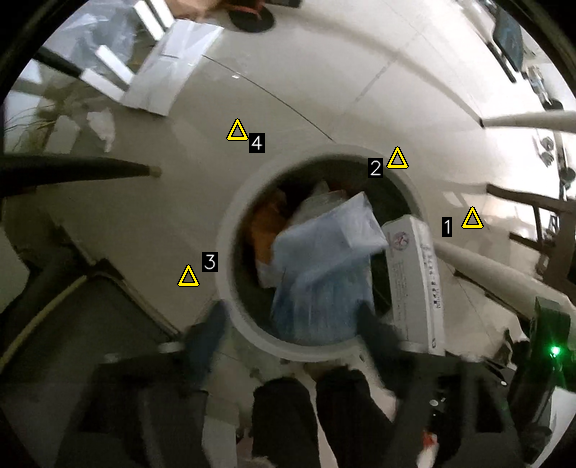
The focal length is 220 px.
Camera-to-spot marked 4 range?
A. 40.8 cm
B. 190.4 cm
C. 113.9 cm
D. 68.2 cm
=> A.
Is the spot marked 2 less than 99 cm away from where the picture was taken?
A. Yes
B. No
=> A.
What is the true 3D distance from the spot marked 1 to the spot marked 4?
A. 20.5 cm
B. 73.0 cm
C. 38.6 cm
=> B.
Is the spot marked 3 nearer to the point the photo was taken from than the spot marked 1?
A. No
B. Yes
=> B.
